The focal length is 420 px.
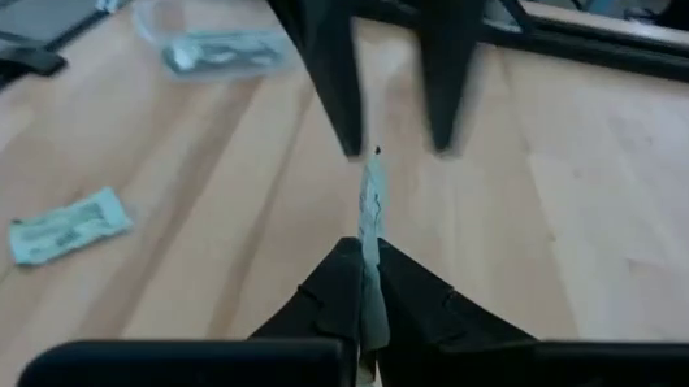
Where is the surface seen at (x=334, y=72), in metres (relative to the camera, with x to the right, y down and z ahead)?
(-0.003, -0.034, 0.117)

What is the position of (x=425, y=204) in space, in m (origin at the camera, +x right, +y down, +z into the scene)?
(0.055, 0.007, 0.294)

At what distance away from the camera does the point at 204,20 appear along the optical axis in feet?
1.392

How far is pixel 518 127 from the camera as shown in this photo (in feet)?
1.251

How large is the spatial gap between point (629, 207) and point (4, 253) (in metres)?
0.413

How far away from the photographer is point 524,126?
0.385m

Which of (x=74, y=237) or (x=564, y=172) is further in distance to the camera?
(x=564, y=172)

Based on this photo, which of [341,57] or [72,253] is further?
[72,253]

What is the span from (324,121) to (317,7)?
22.9 cm

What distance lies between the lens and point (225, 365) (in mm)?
34

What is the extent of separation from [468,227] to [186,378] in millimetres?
267

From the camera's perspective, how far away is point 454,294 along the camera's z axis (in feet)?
0.243

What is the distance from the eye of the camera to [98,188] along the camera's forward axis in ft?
0.832

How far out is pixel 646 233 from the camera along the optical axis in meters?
0.309

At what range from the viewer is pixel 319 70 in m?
0.117

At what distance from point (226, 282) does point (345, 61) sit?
15.1cm

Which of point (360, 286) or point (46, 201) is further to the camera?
point (46, 201)
